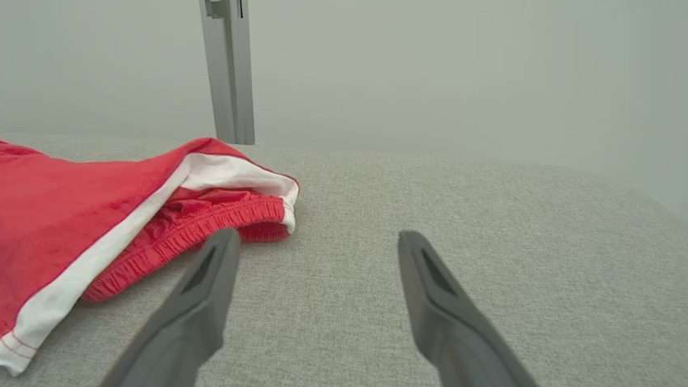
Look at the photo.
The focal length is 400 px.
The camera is 0.19 metres above the tabletop.
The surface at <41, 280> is 0.03 metres above the tabletop.
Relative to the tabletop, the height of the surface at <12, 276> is 0.03 metres.
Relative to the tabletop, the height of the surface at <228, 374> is 0.00 metres.
